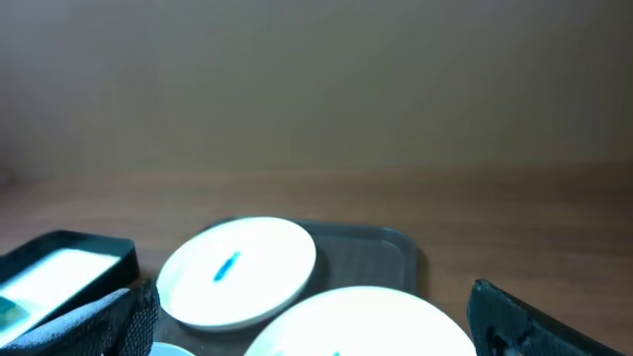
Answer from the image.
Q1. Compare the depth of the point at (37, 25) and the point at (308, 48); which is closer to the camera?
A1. The point at (308, 48)

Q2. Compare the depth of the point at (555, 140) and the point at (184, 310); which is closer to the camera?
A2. The point at (184, 310)

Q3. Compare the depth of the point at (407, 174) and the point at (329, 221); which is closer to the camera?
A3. The point at (329, 221)

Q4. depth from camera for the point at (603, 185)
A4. 18.5 in

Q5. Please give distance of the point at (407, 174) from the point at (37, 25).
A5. 30.9 in

